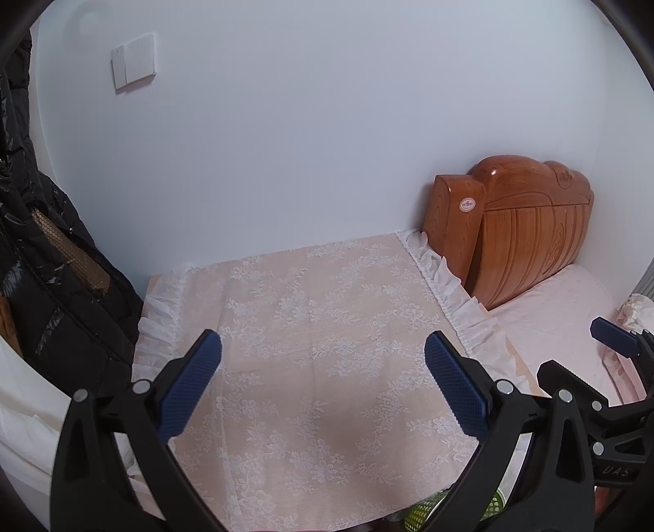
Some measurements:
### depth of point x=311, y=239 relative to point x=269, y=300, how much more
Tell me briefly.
About 118 millimeters.

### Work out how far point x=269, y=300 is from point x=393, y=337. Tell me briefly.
Straight line: 254 millimeters.

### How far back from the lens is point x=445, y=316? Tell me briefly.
Point x=445, y=316 sits about 465 millimeters away.

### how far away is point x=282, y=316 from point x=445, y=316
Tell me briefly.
Estimated: 329 millimeters.

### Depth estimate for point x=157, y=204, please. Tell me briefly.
I'd say 443 millimeters.

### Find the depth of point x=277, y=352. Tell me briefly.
Roughly 417 millimeters from the viewpoint.

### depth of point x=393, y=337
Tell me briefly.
It's 437 millimeters away.

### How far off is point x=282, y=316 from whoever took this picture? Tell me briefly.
475 millimeters or so.

